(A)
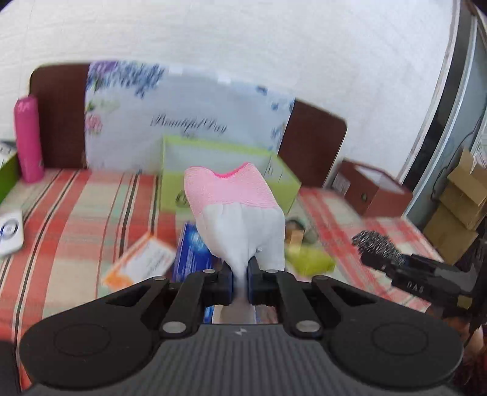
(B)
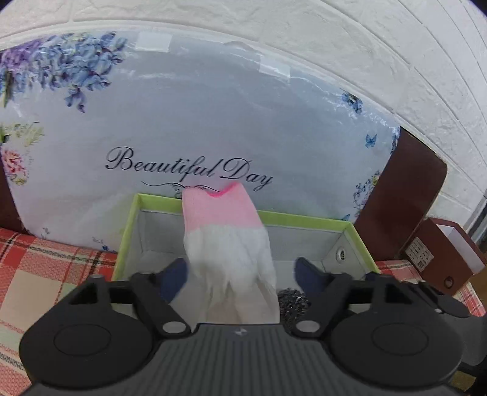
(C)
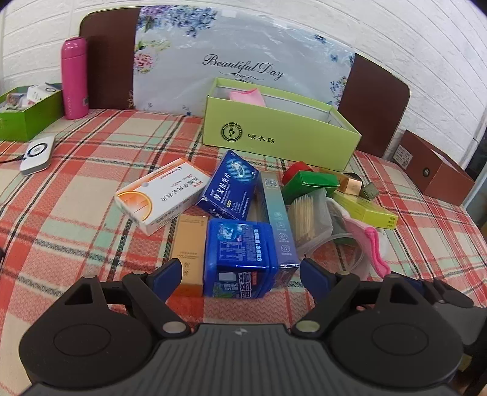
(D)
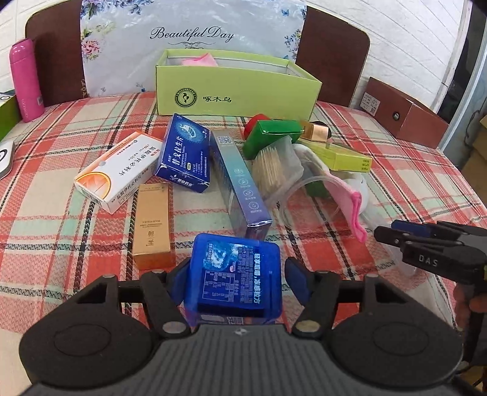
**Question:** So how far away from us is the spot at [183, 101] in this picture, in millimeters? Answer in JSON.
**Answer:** {"result_mm": 327}

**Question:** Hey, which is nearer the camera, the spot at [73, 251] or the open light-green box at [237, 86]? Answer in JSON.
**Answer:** {"result": "spot at [73, 251]"}

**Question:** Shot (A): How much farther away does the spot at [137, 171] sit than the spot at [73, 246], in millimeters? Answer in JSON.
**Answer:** {"result_mm": 221}

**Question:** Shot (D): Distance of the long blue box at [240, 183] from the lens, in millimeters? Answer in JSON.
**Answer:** {"result_mm": 205}

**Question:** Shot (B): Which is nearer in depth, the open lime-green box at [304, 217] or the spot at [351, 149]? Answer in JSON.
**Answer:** {"result": "spot at [351, 149]"}

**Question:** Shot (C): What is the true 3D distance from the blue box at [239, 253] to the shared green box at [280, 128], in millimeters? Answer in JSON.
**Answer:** {"result_mm": 256}

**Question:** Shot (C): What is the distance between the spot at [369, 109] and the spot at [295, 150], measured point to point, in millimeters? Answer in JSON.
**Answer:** {"result_mm": 293}

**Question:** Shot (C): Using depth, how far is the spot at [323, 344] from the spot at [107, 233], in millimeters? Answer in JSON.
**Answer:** {"result_mm": 235}

